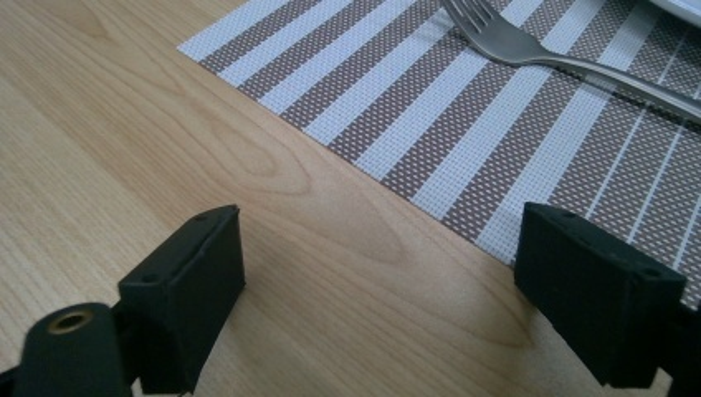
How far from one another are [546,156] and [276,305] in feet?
0.331

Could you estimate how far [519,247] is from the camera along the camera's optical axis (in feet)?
0.301

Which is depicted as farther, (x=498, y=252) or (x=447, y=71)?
(x=447, y=71)

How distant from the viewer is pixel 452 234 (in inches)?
4.31

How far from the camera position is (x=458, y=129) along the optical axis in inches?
5.06

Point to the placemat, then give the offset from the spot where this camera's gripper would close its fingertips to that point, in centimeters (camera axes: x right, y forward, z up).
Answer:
(463,124), offset (3.2, 1.7, 3.3)

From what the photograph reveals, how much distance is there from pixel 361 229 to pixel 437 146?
41 millimetres

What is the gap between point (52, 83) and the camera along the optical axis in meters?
0.140

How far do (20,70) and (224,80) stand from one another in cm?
8.3

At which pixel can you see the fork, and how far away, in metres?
(529, 45), 0.147 metres

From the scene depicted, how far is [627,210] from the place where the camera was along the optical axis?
113mm

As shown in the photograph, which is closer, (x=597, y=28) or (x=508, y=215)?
(x=508, y=215)

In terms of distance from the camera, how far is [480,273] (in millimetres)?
103

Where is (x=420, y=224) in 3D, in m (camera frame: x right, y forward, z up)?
(0.022, 0.111, -0.008)

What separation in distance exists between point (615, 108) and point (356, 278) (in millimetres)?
117

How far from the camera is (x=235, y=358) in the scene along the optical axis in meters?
0.093

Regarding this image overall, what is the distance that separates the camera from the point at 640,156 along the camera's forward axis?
12.3 centimetres

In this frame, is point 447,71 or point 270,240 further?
point 447,71

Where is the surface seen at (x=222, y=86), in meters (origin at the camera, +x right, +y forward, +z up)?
(-0.050, 0.139, 0.043)
